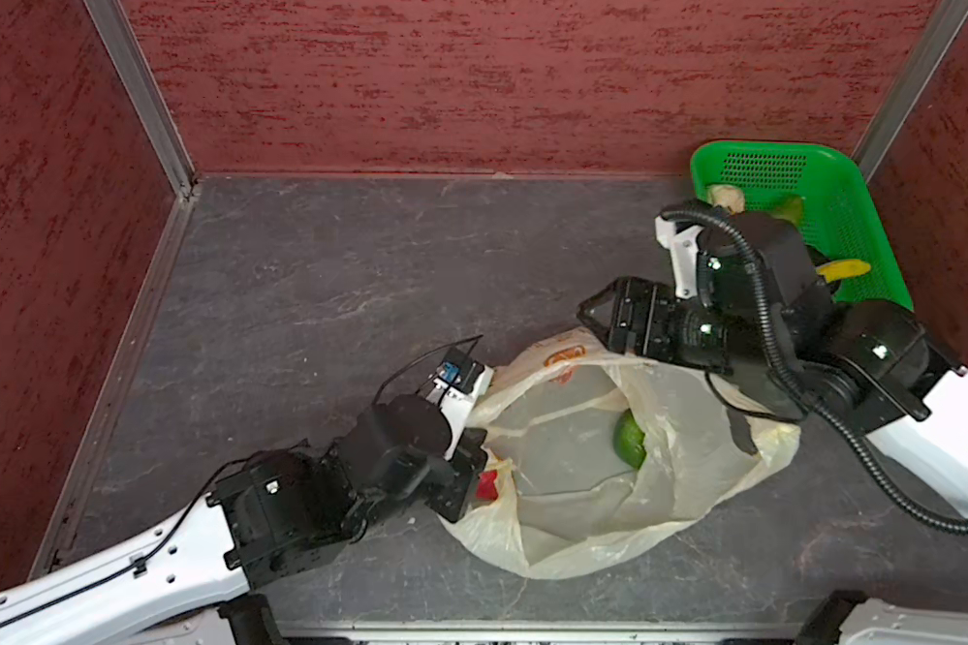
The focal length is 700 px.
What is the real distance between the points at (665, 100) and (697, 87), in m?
0.053
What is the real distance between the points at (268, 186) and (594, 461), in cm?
72.4
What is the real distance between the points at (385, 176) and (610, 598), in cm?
75.7
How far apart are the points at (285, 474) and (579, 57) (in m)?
0.780
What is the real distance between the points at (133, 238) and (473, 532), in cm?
76.4
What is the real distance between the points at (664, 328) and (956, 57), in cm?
77.4
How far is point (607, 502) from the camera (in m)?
0.854
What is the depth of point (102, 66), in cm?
103.2
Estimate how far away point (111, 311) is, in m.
1.047
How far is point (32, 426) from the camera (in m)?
0.868
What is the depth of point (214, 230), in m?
1.169
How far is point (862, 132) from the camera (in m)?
1.206
